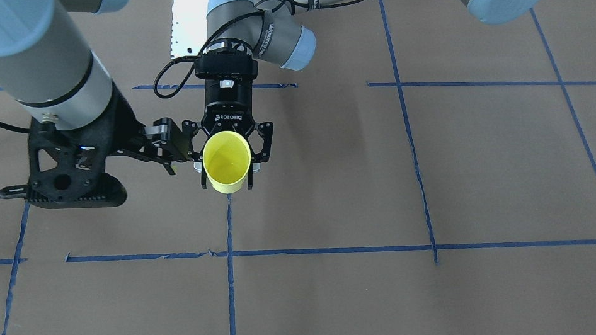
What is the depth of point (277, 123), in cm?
96.0
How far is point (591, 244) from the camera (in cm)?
87.7
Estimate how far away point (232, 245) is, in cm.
84.3
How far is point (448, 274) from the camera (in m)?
0.840
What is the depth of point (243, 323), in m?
0.782
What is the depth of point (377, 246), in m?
0.852
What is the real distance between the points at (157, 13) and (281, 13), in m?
0.458
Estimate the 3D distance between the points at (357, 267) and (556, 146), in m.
0.552
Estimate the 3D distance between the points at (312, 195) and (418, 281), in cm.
26.3
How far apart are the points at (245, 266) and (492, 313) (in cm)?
47.0
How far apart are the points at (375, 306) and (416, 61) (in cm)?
61.4
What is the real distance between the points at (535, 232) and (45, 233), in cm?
97.2
